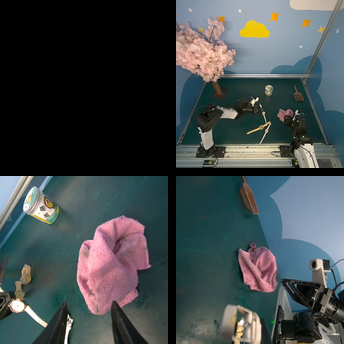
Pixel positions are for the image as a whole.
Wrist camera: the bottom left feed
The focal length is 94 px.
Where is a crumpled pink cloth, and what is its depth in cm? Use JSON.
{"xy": [111, 266], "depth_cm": 11.7}
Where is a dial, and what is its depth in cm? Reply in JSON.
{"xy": [16, 306], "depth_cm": 19.2}
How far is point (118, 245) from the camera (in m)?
0.165
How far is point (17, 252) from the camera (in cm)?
50.3
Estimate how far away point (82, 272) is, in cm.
17.9
